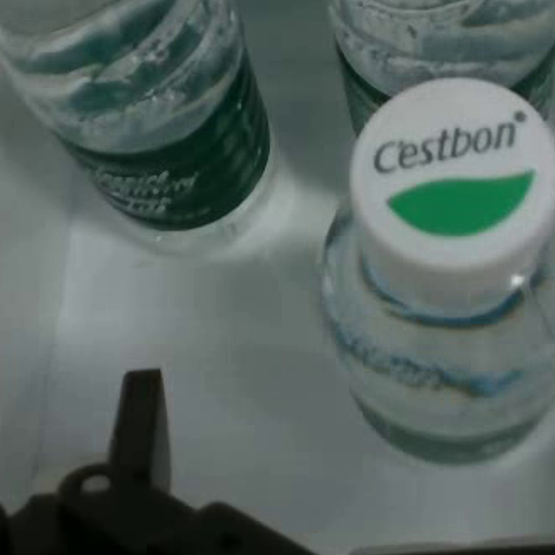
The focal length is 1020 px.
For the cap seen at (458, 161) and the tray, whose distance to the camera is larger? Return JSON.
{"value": "tray"}
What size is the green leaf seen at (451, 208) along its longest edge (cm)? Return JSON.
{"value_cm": 2.0}
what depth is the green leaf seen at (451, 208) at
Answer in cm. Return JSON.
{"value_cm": 16.3}
